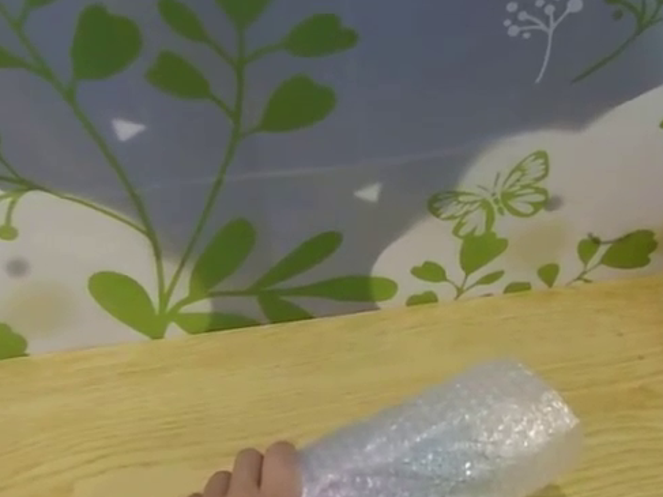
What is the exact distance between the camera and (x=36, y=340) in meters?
0.646

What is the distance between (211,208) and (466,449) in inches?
11.14

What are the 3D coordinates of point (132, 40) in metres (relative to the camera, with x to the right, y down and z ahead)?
(-0.139, -0.161, 0.464)

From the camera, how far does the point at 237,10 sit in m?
0.454

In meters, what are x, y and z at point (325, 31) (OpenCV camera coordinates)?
(-0.005, -0.172, 0.474)

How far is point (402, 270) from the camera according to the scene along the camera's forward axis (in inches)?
25.77

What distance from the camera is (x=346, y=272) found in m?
0.641

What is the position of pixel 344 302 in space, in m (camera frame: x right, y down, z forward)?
(0.013, 0.056, 0.670)

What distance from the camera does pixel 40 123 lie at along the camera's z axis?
0.500 m

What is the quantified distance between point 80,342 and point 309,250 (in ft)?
0.772

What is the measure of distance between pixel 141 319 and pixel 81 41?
297mm

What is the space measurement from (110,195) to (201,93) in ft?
0.416

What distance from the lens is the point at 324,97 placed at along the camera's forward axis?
0.513 metres

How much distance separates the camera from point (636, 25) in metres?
0.493

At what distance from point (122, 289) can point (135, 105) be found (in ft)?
0.670

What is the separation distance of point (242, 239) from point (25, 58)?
23.4 centimetres

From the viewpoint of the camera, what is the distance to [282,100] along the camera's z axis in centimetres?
50.8

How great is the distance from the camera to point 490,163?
0.584 metres
